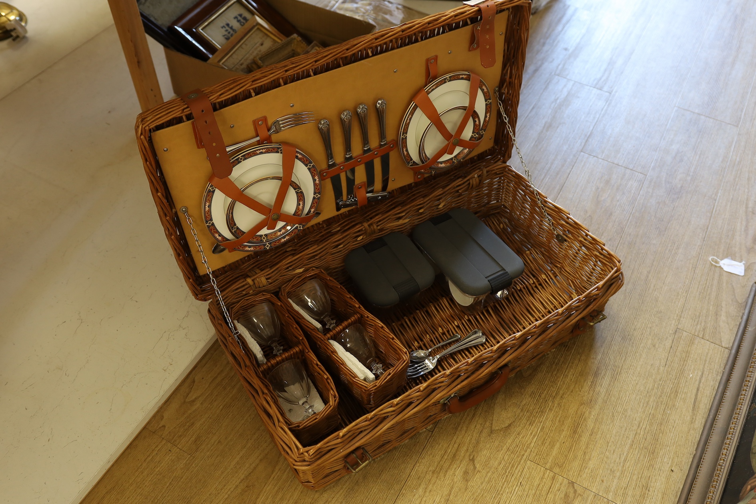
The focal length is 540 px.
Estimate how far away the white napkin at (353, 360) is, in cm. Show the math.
Opposite edges: (328, 340), (372, 381)
Real span across the view ~ 11.4 cm
Span in pixels = sqrt((372 - 328)**2 + (381 - 340)**2) = 60 px
Depth = focal length * real span / span in pixels = 540 * 11.4 / 60 = 102.6 cm
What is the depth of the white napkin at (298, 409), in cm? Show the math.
Opposite edges: (284, 412), (318, 392)
Real span across the view ~ 7.4 cm
Span in pixels = sqrt((318 - 284)**2 + (412 - 392)**2) = 39 px
Depth = focal length * real span / span in pixels = 540 * 7.4 / 39 = 102.5 cm
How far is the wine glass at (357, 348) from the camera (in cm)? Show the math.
Opposite edges: (342, 332), (384, 372)
Real span across the view ~ 11.8 cm
Span in pixels = sqrt((384 - 342)**2 + (372 - 332)**2) = 58 px
Depth = focal length * real span / span in pixels = 540 * 11.8 / 58 = 109.9 cm
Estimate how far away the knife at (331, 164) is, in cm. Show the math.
Opposite edges: (322, 119), (341, 209)
Real span across the view ~ 18.2 cm
Span in pixels = sqrt((341 - 322)**2 + (209 - 119)**2) = 92 px
Depth = focal length * real span / span in pixels = 540 * 18.2 / 92 = 106.8 cm
